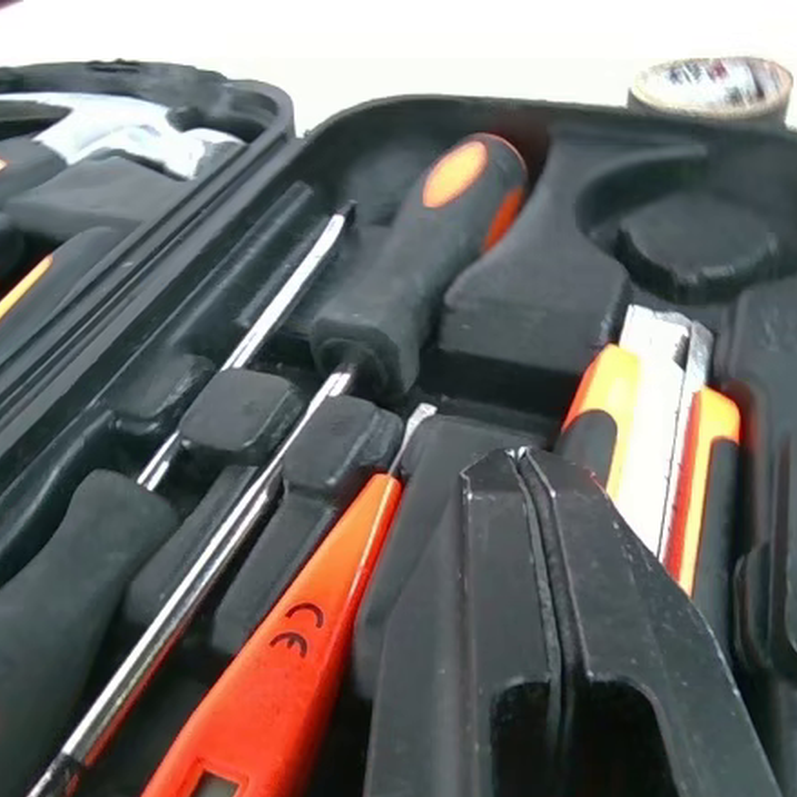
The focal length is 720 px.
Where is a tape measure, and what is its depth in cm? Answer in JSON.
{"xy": [719, 89], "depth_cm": 22.0}
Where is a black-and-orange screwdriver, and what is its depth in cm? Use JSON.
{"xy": [224, 790], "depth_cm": 8.9}
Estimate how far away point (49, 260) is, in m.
0.153
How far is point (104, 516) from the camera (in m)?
0.115
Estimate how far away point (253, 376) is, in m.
0.135
